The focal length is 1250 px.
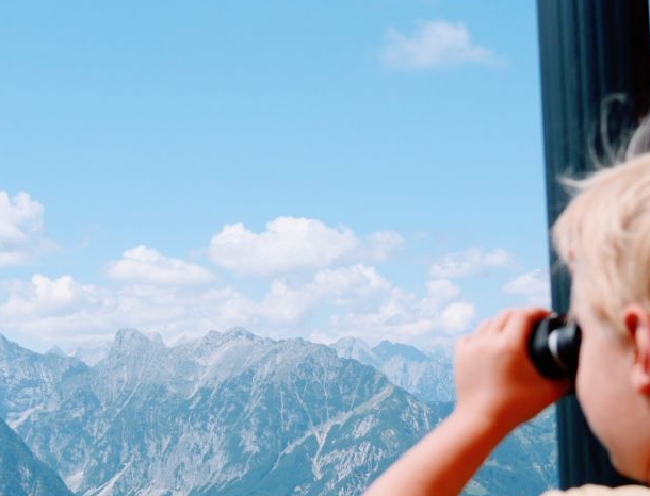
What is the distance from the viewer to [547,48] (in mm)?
1303

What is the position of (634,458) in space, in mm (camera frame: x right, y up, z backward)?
(226, -154, -947)

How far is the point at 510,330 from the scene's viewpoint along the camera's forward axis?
99 cm

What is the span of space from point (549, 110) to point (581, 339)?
1.30 feet

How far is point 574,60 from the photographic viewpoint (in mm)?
1291

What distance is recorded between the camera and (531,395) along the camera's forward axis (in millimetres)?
979

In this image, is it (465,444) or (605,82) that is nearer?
(465,444)

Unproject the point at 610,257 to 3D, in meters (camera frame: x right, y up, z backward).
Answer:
(0.20, -0.01, -0.90)

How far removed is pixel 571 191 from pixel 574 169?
30mm

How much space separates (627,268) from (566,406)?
0.35 metres

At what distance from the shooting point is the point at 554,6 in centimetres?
131

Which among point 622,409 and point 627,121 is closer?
point 622,409

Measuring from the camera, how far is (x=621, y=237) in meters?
0.89

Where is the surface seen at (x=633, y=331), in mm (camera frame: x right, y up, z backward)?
(212, -58, -892)

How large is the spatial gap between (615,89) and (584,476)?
39cm

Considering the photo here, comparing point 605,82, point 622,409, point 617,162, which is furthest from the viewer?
point 605,82

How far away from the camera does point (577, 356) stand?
38.2 inches

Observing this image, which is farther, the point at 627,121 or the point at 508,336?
the point at 627,121

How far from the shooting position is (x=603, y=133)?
49.9 inches

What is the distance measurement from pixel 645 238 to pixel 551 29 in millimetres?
481

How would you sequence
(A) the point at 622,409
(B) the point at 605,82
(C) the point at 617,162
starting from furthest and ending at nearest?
(B) the point at 605,82 → (C) the point at 617,162 → (A) the point at 622,409

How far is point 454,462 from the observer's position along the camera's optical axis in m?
0.94

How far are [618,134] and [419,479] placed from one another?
0.51m
